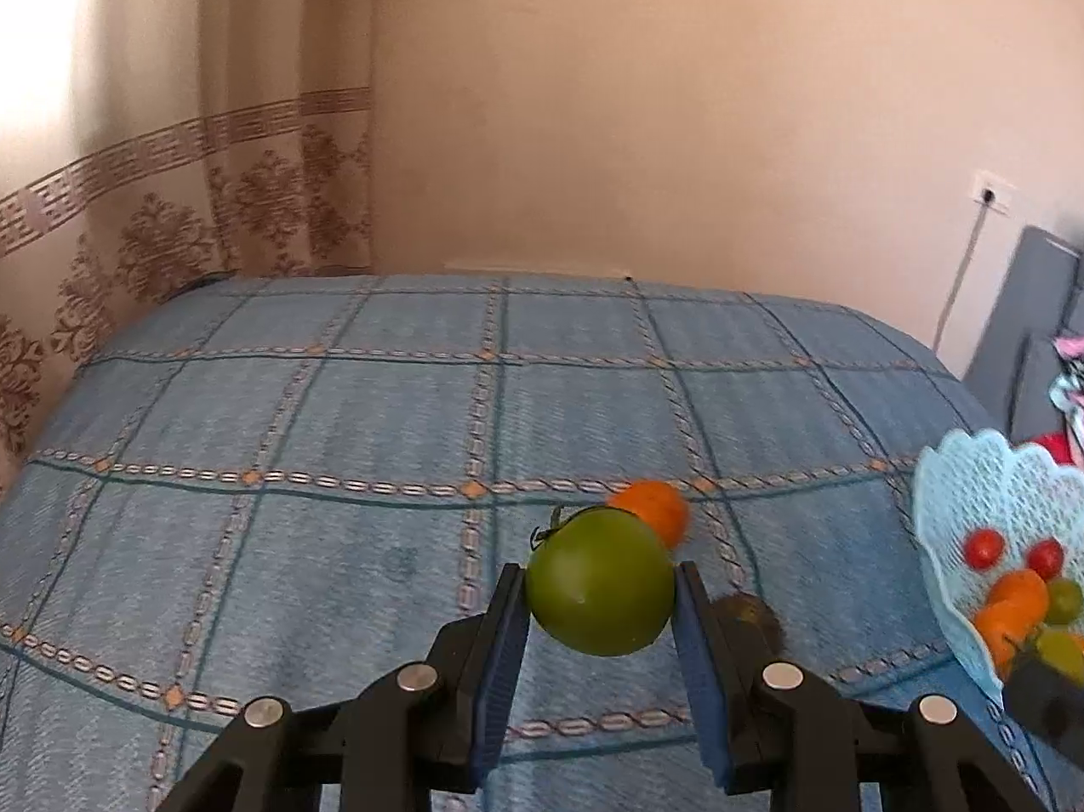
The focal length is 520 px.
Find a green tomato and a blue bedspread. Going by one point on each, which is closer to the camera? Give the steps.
Green tomato: pixel (601, 593), depth ≈ 10.8 cm
Blue bedspread: pixel (308, 496), depth ≈ 24.2 cm
Comparison: 10.8 < 24.2
Closer to the camera: green tomato
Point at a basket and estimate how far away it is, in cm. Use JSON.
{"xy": [955, 496], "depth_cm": 26.7}
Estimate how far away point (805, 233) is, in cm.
109.0
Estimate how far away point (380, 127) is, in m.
0.87
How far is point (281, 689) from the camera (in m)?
0.17
